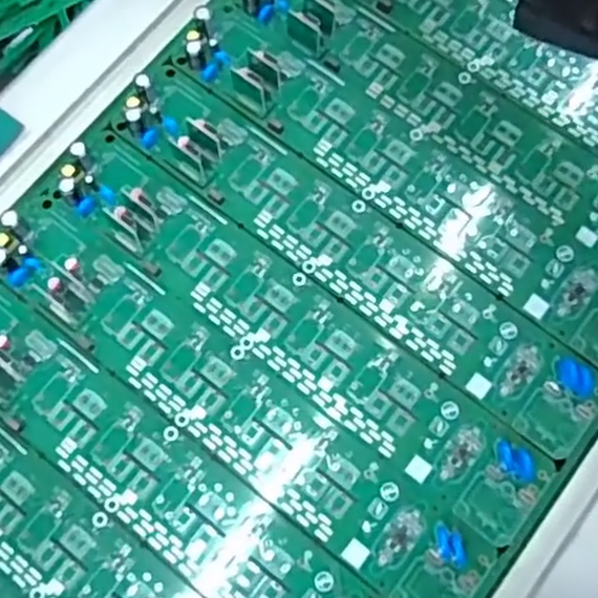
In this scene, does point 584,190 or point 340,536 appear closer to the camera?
point 340,536

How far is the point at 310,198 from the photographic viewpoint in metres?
0.39

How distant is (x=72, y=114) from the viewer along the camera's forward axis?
1.293ft

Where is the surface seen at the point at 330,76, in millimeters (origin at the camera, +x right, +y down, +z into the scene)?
(17, -117, 408)

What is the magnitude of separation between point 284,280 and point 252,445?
0.08m

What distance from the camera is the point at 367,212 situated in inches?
15.30

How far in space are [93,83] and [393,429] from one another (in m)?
0.23

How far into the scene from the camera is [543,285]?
1.244 ft

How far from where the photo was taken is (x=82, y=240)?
0.38 m

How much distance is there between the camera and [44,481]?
351 mm

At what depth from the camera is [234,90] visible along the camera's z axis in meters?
0.41

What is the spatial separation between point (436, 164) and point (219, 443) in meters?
0.18

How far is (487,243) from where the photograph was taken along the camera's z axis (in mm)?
384

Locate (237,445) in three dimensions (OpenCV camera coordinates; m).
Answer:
(-0.028, 0.067, 0.357)

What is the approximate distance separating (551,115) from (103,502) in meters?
0.29

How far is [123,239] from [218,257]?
0.159 ft

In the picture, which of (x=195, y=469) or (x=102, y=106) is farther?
(x=102, y=106)

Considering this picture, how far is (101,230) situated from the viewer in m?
0.38

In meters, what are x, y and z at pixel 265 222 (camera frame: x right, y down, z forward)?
(-0.017, -0.038, 0.388)

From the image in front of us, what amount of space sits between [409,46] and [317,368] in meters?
0.18

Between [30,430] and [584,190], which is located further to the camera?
[584,190]
